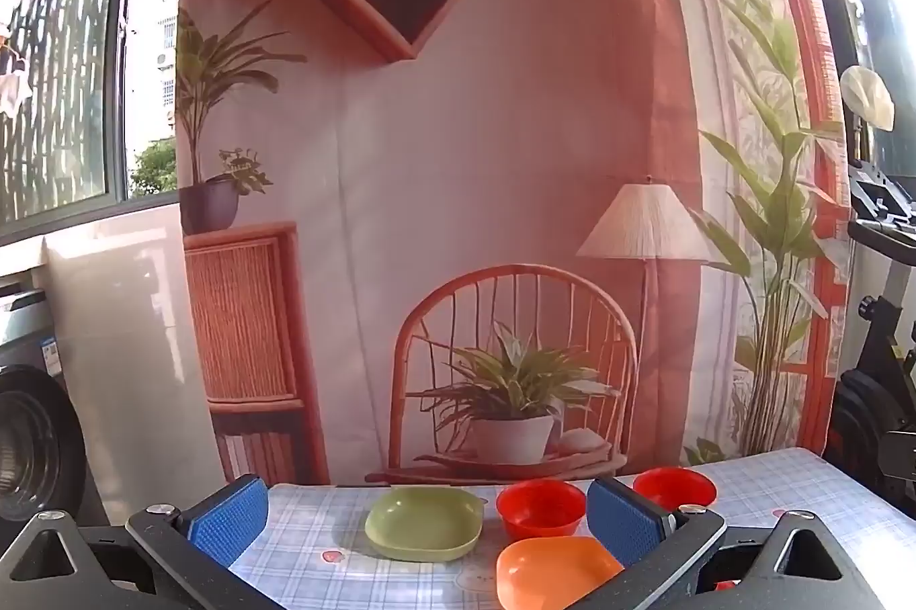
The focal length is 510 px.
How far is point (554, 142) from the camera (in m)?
0.711
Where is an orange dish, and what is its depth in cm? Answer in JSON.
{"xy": [544, 574], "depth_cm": 54.2}
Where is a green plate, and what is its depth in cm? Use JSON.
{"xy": [417, 523], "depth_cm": 67.0}
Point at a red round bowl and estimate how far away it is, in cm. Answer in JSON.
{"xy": [536, 508], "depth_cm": 65.1}
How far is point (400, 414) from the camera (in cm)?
84.9
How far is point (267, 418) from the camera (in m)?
0.848
